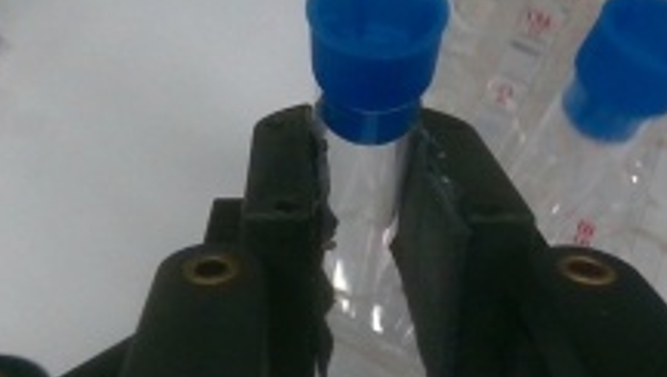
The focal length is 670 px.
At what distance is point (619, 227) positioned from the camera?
132 mm

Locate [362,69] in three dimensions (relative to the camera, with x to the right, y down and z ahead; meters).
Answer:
(0.003, -0.012, 0.066)

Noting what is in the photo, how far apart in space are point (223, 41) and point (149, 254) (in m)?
0.085

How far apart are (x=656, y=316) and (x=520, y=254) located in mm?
15

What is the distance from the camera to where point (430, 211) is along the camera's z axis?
82 mm

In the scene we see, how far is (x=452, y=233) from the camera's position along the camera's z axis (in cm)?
7.5

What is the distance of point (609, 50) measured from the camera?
0.302 feet

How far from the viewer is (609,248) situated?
0.127m

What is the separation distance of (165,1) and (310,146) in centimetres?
18.4

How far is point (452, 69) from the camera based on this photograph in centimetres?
14.7

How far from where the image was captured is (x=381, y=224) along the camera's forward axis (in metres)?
0.094

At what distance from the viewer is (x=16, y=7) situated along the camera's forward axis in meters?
0.235

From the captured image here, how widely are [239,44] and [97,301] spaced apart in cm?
10.2

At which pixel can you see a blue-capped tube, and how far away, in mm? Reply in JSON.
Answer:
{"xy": [369, 109], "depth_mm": 72}

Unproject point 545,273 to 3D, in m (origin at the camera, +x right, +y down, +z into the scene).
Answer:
(0.022, 0.009, 0.072)

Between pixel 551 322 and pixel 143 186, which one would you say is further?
pixel 143 186

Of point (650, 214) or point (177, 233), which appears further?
point (177, 233)

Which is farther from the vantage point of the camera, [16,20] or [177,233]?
[16,20]
